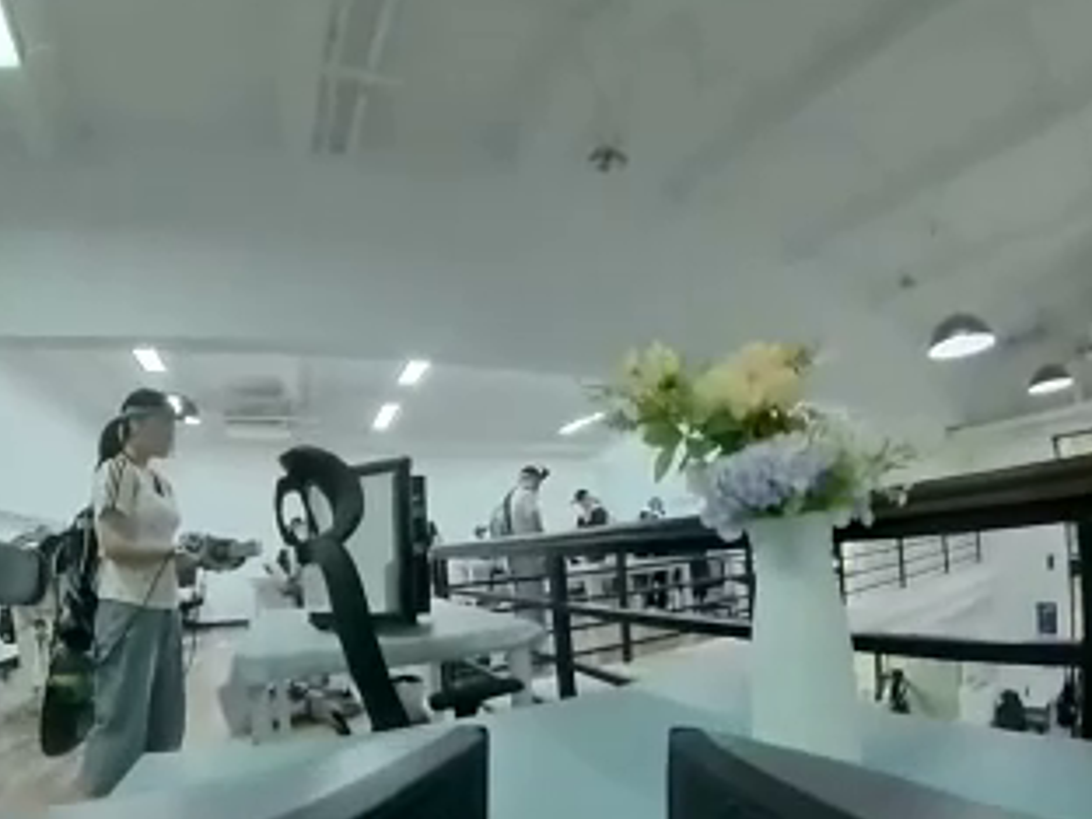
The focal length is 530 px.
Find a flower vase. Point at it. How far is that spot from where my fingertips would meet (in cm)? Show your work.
Where the fingertips would meet: at (553, 729), depth ≈ 10.7 cm
Flower vase: at (803, 642), depth ≈ 40.8 cm
Forward = object depth - fingertip depth = 40.8 - 10.7 = 30.1 cm
Right of the fingertips ≈ 18.6 cm
Down from the fingertips ≈ 8.0 cm
Distance = √(forward² + right² + down²) = √(30.1² + 18.6² + 8.0²) = 36.3 cm
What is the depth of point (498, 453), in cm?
616.5
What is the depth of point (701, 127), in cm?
307.5
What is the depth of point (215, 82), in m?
2.071
